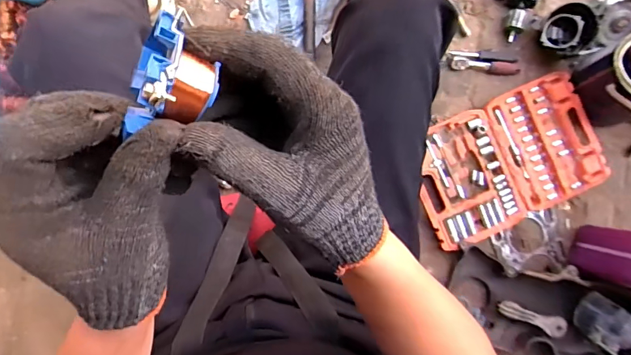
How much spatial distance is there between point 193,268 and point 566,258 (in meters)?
0.77

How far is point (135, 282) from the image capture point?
21.5 centimetres

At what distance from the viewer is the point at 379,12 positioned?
1.456 feet

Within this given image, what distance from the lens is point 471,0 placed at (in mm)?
878

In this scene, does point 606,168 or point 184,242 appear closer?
point 184,242

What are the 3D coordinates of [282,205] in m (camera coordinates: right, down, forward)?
(-0.017, 0.014, 0.217)

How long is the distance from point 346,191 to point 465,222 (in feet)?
2.31

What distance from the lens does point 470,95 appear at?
0.87 meters

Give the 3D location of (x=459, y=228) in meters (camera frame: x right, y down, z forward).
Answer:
(0.288, 0.102, 0.866)

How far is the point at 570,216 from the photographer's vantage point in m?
0.89

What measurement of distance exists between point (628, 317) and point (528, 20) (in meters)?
0.60

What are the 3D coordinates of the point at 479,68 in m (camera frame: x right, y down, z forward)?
(0.328, -0.217, 0.866)

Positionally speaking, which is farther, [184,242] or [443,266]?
[443,266]

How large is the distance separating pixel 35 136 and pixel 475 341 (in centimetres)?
34.0

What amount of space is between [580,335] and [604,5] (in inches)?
25.49

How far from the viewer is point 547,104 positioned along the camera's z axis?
85.8 centimetres

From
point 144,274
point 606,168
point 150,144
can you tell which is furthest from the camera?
point 606,168

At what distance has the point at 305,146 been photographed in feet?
0.72

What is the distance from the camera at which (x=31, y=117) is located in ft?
0.56

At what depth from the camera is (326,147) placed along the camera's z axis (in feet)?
0.71

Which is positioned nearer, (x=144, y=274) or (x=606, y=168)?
(x=144, y=274)

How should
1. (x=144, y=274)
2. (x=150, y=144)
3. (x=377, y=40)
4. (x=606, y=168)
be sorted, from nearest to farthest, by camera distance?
1. (x=150, y=144)
2. (x=144, y=274)
3. (x=377, y=40)
4. (x=606, y=168)

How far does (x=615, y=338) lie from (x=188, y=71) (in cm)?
100.7
